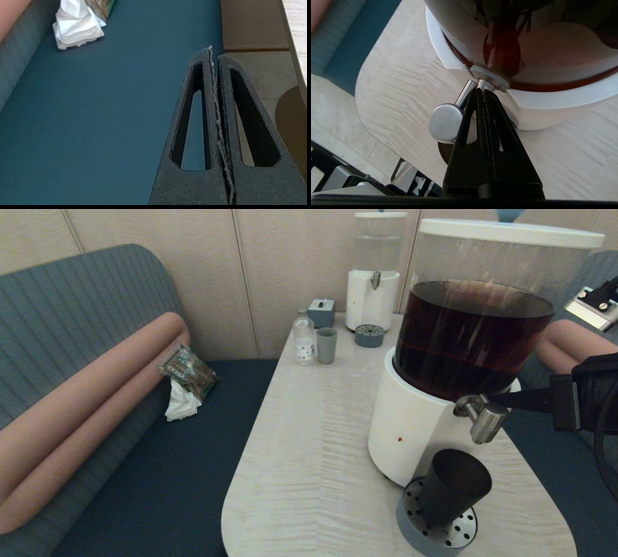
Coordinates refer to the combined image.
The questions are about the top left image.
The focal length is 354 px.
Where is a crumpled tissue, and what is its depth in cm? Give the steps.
Pixel: (76, 20)
Edges: (56, 14), (100, 20)
Apparent size = sqrt((100 - 56)^2 + (20 - 14)^2) = 44 px
True size: about 13.8 cm
Distance from the camera = focal length * true size / apparent size = 354 * 13.8 / 44 = 111.0 cm
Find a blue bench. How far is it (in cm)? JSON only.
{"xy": [75, 122], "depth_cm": 81.2}
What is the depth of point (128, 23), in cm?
112.5
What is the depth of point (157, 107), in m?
0.83
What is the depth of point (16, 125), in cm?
82.0
